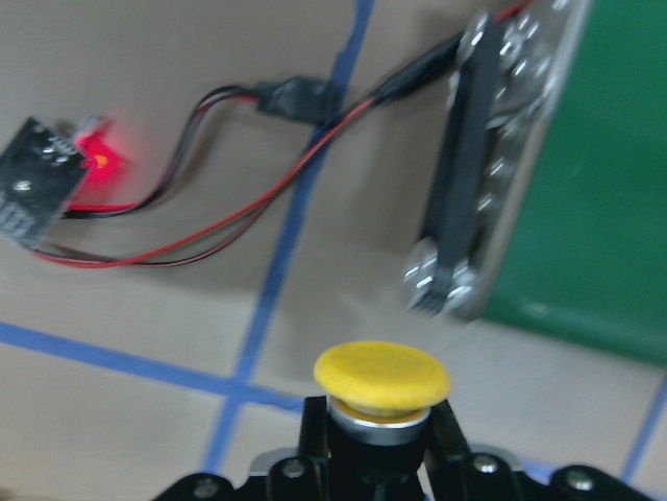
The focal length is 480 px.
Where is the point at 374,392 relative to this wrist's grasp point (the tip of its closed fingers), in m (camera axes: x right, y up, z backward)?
(-0.002, 0.018, 0.026)

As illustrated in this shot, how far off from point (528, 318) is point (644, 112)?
91 mm

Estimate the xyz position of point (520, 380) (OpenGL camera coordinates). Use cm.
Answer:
(10.5, -7.3, -27.5)

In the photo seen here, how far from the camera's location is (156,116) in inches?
9.16

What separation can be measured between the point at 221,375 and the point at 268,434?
4.2cm

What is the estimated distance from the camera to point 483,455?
0.377ft

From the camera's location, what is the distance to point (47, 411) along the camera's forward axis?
0.247 m

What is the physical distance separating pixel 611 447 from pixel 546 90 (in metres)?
0.224

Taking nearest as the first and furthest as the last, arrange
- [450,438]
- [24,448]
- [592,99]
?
[450,438] < [592,99] < [24,448]

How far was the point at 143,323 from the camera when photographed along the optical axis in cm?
24.6

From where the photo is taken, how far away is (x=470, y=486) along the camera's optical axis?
10.5 centimetres

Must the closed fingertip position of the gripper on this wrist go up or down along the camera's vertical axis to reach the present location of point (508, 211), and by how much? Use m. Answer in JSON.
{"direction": "up", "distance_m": 0.073}

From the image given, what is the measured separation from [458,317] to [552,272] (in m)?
0.041

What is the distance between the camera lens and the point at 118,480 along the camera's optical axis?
0.841ft

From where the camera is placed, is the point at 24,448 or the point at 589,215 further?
the point at 24,448

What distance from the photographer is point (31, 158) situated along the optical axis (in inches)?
8.47

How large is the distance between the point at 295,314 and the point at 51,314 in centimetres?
12.1

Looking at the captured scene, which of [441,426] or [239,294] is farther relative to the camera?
[239,294]

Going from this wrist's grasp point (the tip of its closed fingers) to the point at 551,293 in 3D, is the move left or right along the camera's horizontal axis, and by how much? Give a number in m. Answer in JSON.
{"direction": "right", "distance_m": 0.073}

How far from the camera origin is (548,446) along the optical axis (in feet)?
0.931

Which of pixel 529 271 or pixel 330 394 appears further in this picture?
pixel 529 271

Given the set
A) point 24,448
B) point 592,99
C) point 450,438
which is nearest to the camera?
point 450,438

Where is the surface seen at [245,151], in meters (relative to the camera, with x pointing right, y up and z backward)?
(-0.045, 0.050, -0.240)

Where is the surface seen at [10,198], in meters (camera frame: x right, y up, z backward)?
(-0.145, 0.024, -0.214)

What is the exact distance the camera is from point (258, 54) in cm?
23.4

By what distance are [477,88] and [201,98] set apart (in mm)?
128

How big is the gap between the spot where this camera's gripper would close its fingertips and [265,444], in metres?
0.124
